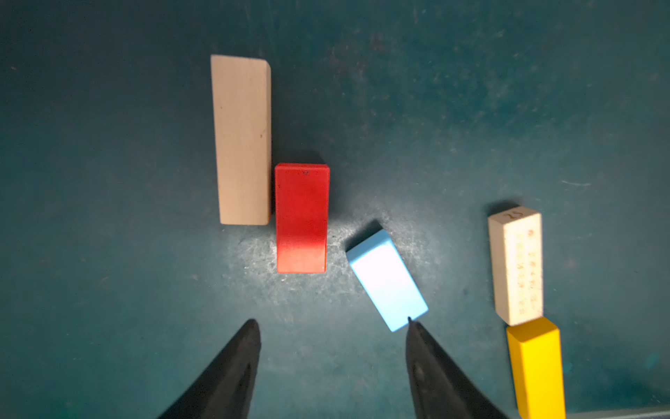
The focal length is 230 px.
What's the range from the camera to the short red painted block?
118 mm
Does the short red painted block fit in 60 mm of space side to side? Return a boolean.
true
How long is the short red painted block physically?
54 mm
